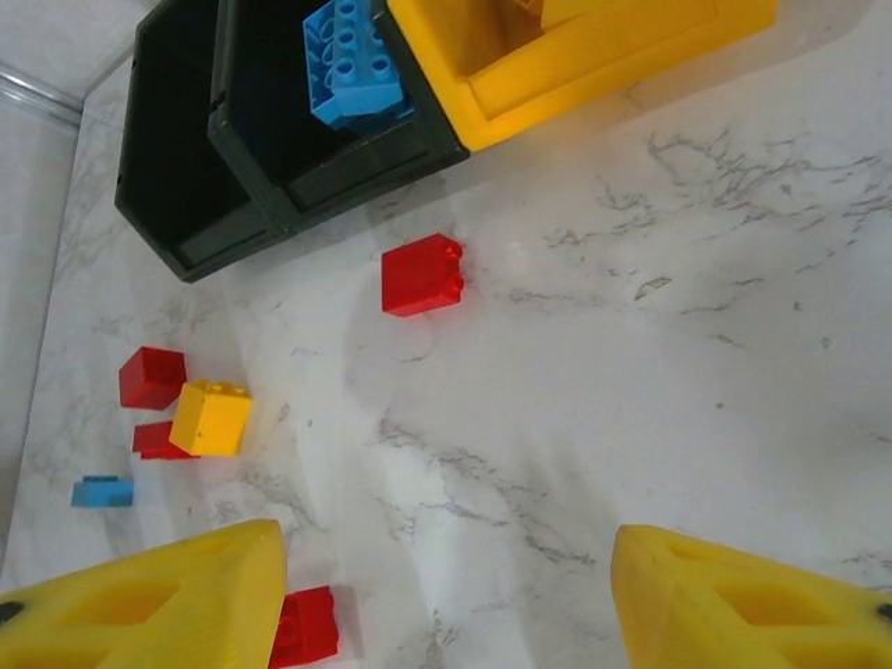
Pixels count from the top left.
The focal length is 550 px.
**If the left side of the image is trimmed away right up to the gripper, is the blue brick seen at (102, 488) removed?**
yes

**Which way should the camera pan to bring the blue brick seen at (102, 488) to the middle of the frame: right or left?**
left

